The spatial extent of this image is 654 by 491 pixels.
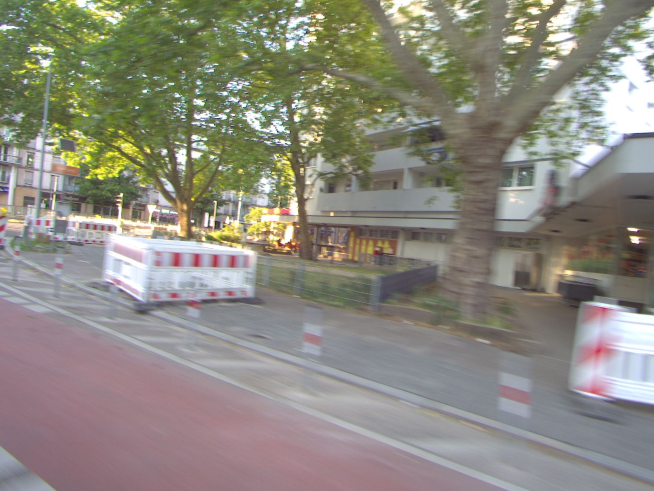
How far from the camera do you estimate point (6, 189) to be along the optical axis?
6167 centimetres

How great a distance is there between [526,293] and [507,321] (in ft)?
34.6

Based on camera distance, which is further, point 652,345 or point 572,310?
point 572,310

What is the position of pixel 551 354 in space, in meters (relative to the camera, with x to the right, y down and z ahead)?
(3.87, 1.82, 6.69)

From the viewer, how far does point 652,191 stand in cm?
683

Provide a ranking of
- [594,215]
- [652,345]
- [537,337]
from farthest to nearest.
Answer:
[594,215]
[537,337]
[652,345]

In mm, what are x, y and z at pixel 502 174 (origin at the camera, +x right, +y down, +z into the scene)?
(3324, -1291, 7462)

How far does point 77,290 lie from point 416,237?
20903 millimetres

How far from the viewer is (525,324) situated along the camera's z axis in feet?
27.8

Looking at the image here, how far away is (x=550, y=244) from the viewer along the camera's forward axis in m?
18.6

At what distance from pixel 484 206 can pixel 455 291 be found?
169cm

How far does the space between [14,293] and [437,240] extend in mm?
21311

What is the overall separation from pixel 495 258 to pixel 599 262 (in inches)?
311

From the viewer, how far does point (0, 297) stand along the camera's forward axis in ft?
23.2

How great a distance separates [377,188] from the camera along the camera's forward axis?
103 ft

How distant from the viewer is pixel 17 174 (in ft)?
207

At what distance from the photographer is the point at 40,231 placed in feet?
63.8

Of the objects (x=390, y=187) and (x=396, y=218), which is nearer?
(x=396, y=218)

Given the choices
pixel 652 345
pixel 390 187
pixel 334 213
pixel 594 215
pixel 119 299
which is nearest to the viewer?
pixel 652 345

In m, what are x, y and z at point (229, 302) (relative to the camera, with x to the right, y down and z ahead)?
(-2.18, 1.23, 9.20)

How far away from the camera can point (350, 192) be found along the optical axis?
113ft

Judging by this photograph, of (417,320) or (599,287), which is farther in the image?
(599,287)

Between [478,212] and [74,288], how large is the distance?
8496 mm
